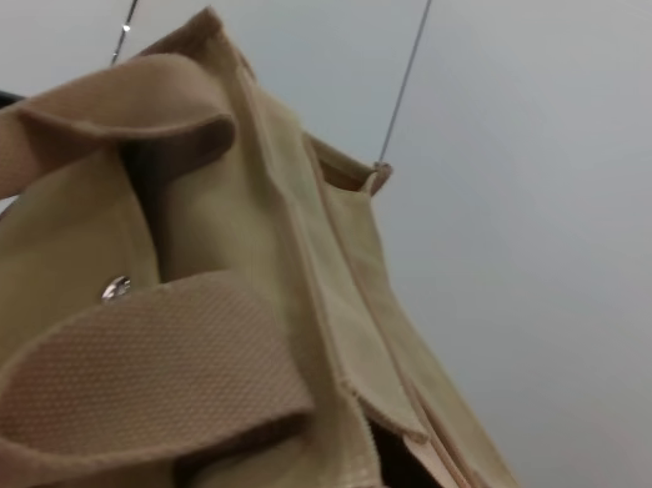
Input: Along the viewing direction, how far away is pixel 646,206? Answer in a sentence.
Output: It's 52.7 cm away.
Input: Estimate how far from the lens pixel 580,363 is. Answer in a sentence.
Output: Pixel 580,363 sits about 52.1 cm away.
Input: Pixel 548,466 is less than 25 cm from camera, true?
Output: No
